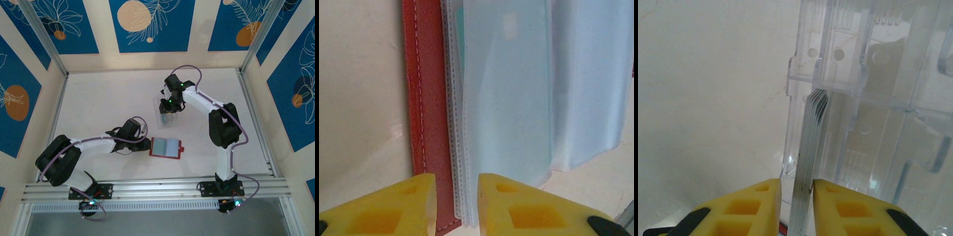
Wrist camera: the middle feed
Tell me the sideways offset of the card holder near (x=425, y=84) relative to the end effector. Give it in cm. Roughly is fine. The off-center distance of the card holder near (x=425, y=84) from the gripper centerline is 1 cm to the left.
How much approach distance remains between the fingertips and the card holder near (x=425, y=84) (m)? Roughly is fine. The approach-axis offset between the TCP and the card holder near (x=425, y=84) is 0.03 m.
